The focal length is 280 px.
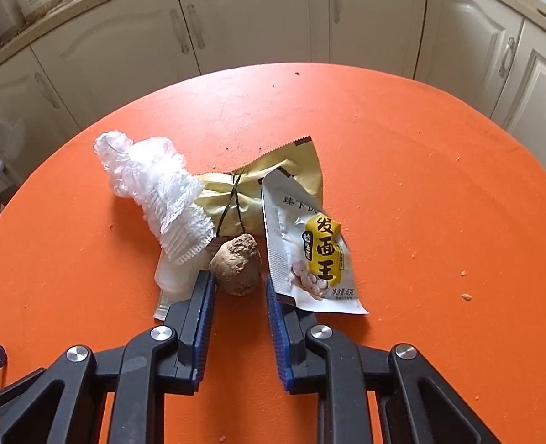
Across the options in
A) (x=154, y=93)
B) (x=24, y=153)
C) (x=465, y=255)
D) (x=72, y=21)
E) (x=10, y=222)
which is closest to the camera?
(x=465, y=255)

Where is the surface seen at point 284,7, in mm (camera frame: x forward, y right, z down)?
(610, 51, -585)

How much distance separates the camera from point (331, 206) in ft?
0.499

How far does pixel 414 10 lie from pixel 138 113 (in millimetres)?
995

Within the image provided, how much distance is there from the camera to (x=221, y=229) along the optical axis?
0.107 m

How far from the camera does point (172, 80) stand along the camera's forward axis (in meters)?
0.710

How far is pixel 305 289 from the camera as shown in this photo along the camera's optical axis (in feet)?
0.331

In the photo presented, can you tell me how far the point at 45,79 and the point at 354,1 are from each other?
3.093 ft

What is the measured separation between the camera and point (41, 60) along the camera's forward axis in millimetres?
474

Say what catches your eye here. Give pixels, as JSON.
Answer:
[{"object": "gold wrapper", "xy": [252, 201]}]

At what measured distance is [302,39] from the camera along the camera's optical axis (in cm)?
71.6

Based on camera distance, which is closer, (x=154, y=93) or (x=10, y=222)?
(x=10, y=222)

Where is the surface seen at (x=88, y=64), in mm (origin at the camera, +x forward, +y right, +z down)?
(559, -493, -431)

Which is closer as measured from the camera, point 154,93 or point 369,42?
point 154,93

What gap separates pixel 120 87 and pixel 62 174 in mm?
642

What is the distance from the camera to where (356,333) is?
0.384ft

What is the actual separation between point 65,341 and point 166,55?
0.759 meters

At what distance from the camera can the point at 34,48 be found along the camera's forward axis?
0.433 meters
